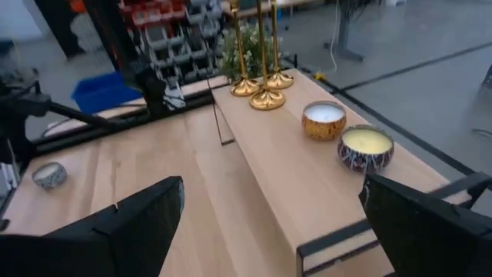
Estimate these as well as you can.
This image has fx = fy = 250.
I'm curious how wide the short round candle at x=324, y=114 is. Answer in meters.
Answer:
Around 0.06 meters across.
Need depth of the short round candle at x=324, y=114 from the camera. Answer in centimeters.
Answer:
I'd estimate 35 centimeters.
